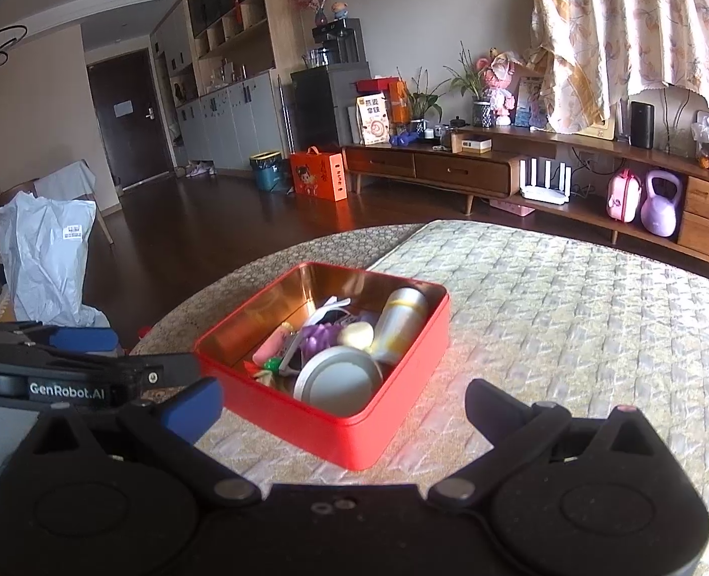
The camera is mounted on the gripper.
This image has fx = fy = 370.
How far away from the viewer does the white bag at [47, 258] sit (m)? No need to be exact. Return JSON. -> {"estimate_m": 0.7}
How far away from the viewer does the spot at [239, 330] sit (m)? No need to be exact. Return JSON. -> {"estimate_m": 0.4}
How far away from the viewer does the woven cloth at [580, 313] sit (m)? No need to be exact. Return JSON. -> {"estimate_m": 0.4}
